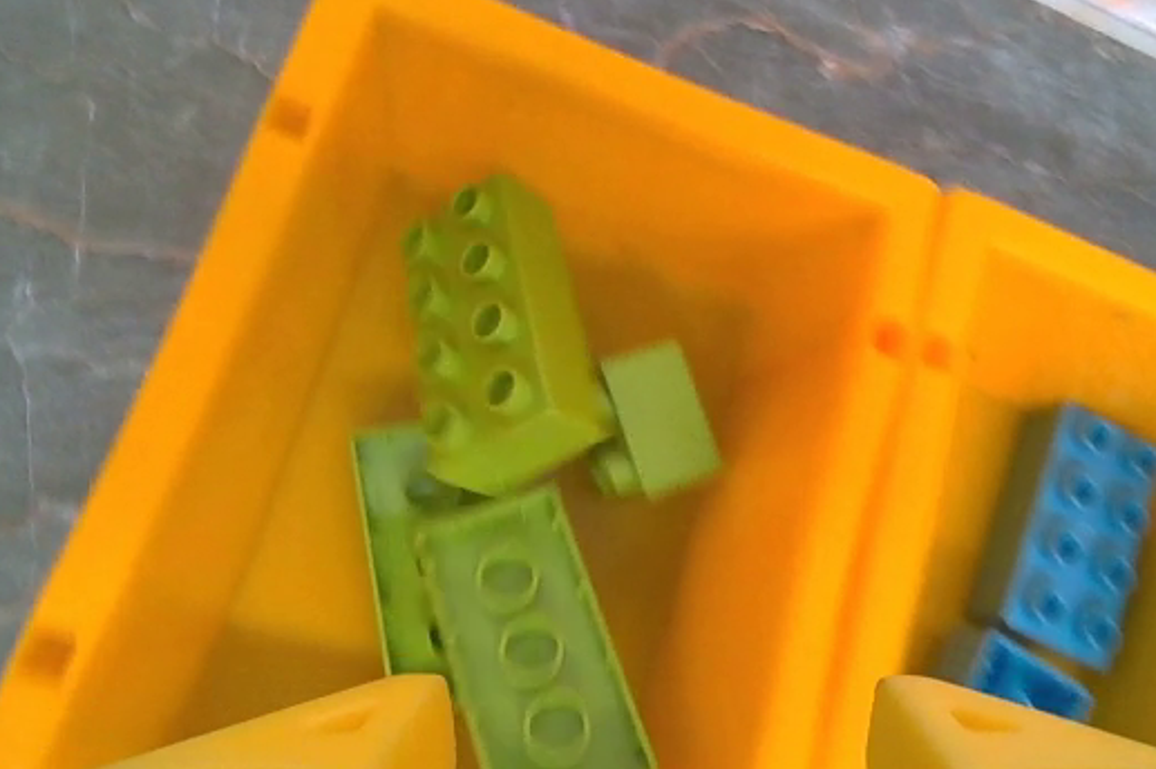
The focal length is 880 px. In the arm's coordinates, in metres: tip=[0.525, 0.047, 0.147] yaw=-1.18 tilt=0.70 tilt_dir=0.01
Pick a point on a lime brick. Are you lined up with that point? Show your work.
Lime brick: at (513, 405)
Spot straight below the gripper: (535, 644)
Gap right in the image ≈ -0.006 m
Gap up in the image ≈ 0.048 m
Image right, in the arm's axes = (cos(yaw), sin(yaw)) = (cos(-1.18), sin(-1.18)) = (0.381, -0.925)
Image up, in the arm's axes = (-sin(yaw), cos(yaw)) = (0.925, 0.381)
Move = gap right × image right + gap up × image up = -0.006 × (0.381, -0.925) + 0.048 × (0.925, 0.381) = (0.042, 0.024) m
Goal = tip + move = (0.525, 0.047) + (0.042, 0.024) = (0.567, 0.071) m
Length of the move = √(0.042² + 0.024²) = 0.048 m
Lined up (within 0.02 m)? 0.048 ≥ 0.02, so no
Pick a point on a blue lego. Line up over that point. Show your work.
Blue lego: at (1069, 524)
Spot straight below the gripper: (535, 644)
Gap right in the image ≈ 0.142 m
Gap up in the image ≈ 0.024 m
Image right, in the arm's axes = (cos(yaw), sin(yaw)) = (cos(-1.18), sin(-1.18)) = (0.381, -0.925)
Image up, in the arm's axes = (-sin(yaw), cos(yaw)) = (0.925, 0.381)
Move = gap right × image right + gap up × image up = 0.142 × (0.381, -0.925) + 0.024 × (0.925, 0.381) = (0.076, -0.122) m
Goal = tip + move = (0.525, 0.047) + (0.076, -0.122) = (0.601, -0.075) m
Length of the move = √(0.076² + (-0.122)²) = 0.144 m
Lined up before moving (within 0.02 m)? 0.144 ≥ 0.02, so no
